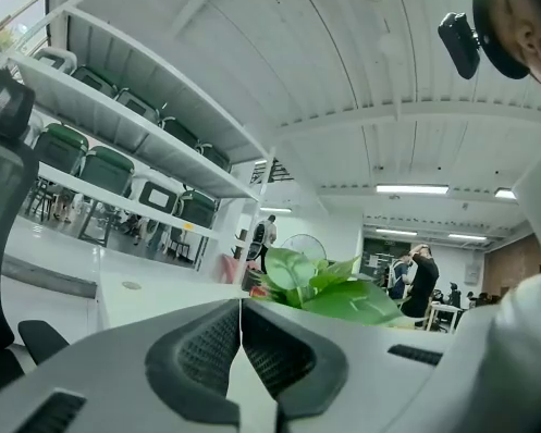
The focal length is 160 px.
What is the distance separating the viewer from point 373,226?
5.196 metres

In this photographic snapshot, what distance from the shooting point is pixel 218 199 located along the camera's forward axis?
1815 millimetres

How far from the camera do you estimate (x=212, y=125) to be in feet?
4.061

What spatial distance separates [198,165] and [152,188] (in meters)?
0.366

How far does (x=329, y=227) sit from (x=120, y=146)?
4947mm

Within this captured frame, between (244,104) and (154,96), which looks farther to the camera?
(244,104)

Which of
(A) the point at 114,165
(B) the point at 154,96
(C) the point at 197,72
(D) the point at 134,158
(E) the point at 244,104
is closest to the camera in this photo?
(A) the point at 114,165

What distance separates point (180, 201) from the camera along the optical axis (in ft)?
3.405

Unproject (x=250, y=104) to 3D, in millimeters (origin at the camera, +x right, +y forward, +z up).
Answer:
(-230, 2093, 1599)

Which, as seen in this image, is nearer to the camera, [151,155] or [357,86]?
[151,155]

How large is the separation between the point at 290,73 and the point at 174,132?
62.33 inches

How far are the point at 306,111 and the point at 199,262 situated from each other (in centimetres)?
243.4

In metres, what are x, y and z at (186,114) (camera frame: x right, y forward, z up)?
(-0.662, 1.121, 0.856)

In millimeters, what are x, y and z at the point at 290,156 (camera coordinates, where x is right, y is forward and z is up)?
(386, 3034, 1131)

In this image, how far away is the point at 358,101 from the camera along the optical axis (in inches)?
69.22

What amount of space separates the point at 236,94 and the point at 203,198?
169.8 cm

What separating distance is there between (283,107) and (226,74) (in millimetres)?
889

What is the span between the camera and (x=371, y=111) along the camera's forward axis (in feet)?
5.738

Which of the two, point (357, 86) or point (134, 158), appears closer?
point (134, 158)

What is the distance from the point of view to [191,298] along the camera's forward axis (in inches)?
18.32

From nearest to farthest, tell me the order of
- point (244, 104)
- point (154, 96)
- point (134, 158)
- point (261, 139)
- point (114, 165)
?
point (114, 165)
point (154, 96)
point (134, 158)
point (244, 104)
point (261, 139)

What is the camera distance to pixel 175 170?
1.225m

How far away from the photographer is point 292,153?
305.3 cm
